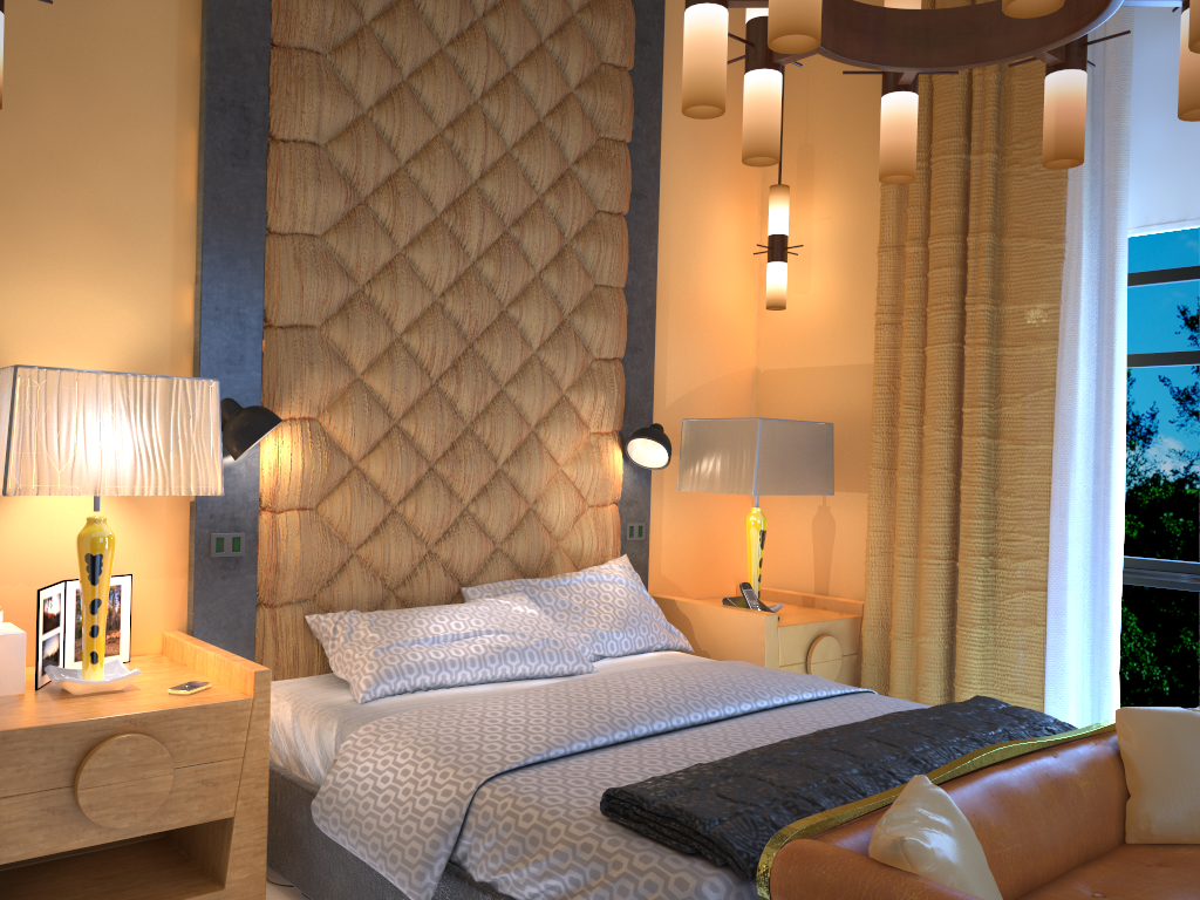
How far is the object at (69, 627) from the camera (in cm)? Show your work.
Endpoints: (42, 587), (42, 687)
Real span ≈ 27.1 cm
Span in the image = 687 - 587 = 100 px
Focal length ≈ 1040 px
Depth = focal length * real span / span in the image = 1040 * 27.1 / 100 = 281.8 cm
